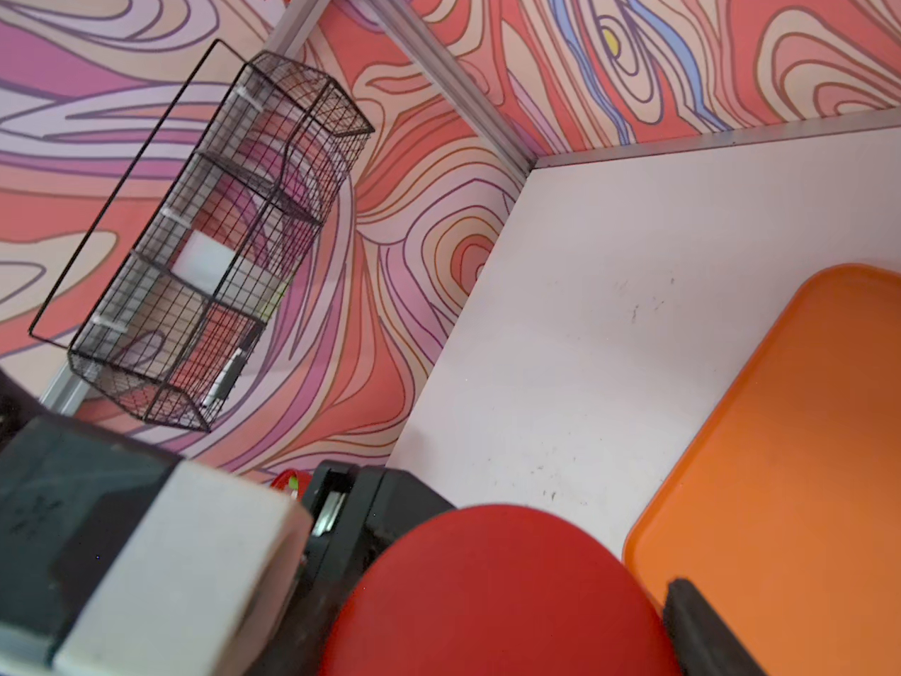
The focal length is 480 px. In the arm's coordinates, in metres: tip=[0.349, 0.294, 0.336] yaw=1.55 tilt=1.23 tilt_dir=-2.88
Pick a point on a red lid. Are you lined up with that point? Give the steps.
Red lid: pixel (492, 648)
Spot straight below the gripper: (512, 608)
Error right in the picture ≈ 0.007 m (measured in the arm's xy plane; from this camera angle, the point appears left of the landing spot)
Error up in the picture ≈ -0.008 m
Picture right, in the arm's axes = (cos(yaw), sin(yaw)) = (cos(1.55), sin(1.55)) = (0.021, 1.000)
Picture up, in the arm's axes = (-sin(yaw), cos(yaw)) = (-1.000, 0.021)
Move = error right × picture right + error up × picture up = 0.007 × (0.021, 1.000) + (-0.008) × (-1.000, 0.021) = (0.008, 0.007) m
Target = tip + move = (0.349, 0.294) + (0.008, 0.007) = (0.357, 0.301) m
Distance to move = √(0.008² + 0.007²) = 0.011 m
Lined up (within 0.02 m)? 0.011 < 0.02, so yes
